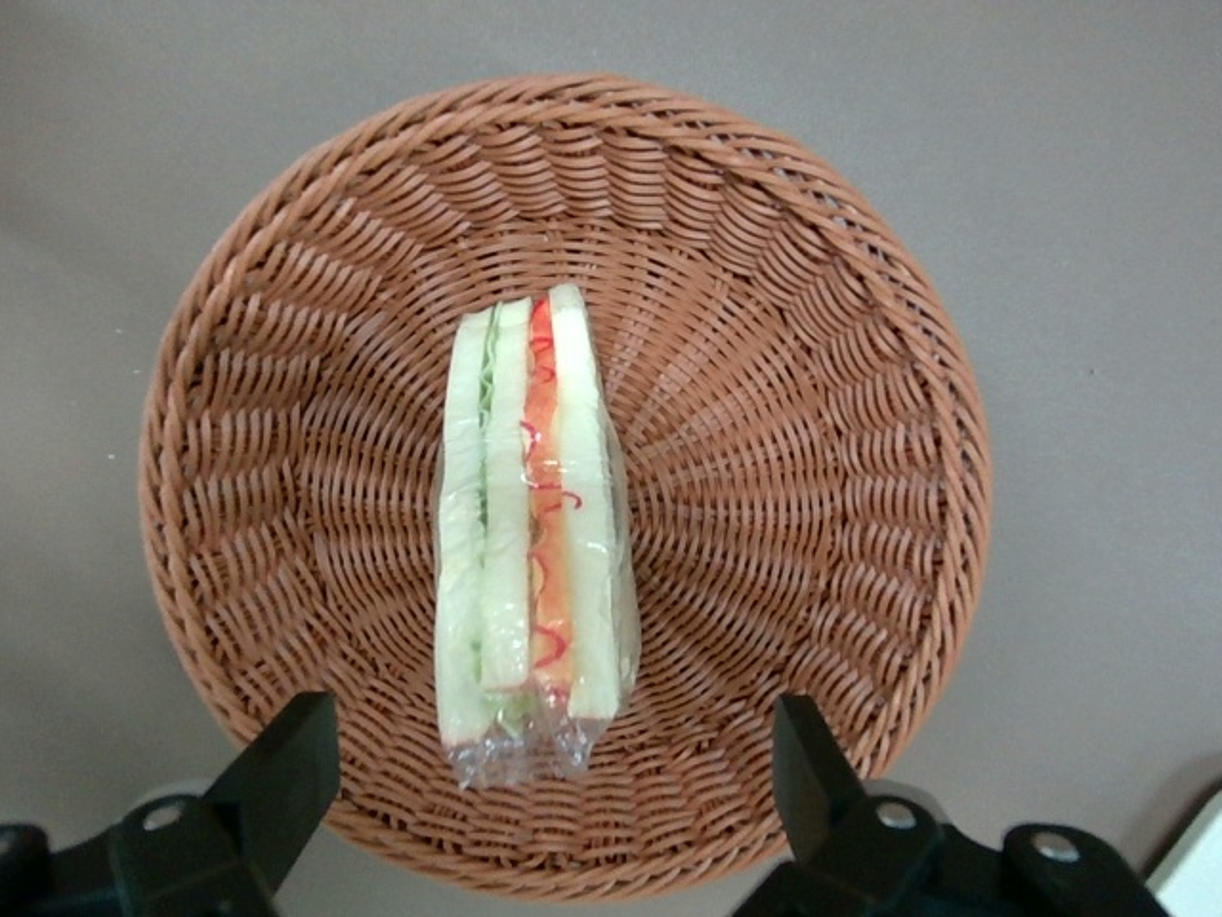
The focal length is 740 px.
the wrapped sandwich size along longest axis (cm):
14.5
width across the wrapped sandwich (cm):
5.4
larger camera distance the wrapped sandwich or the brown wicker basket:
brown wicker basket
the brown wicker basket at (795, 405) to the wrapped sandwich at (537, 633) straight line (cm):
14.6
